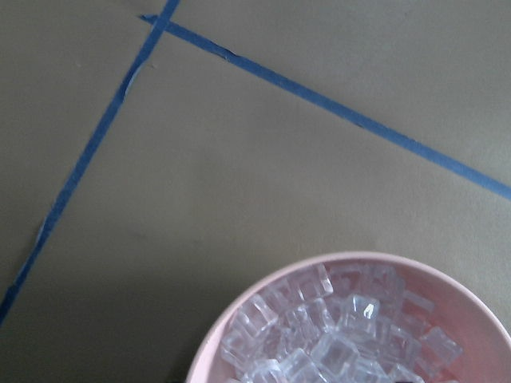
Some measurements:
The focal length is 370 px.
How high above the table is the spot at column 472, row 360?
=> It's 6.1 centimetres up.
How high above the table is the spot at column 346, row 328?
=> It's 6.5 centimetres up.
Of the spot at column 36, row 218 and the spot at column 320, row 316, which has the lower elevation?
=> The spot at column 36, row 218 is lower.
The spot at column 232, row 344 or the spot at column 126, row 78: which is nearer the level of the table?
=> The spot at column 126, row 78 is lower.
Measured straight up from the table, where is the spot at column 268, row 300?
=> Its height is 5.7 centimetres.
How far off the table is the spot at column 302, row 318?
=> Its height is 6.0 centimetres.
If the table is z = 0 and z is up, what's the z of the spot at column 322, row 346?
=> It's 6.4 centimetres up.
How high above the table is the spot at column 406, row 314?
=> It's 5.2 centimetres up.
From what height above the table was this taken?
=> It's 31.3 centimetres up.
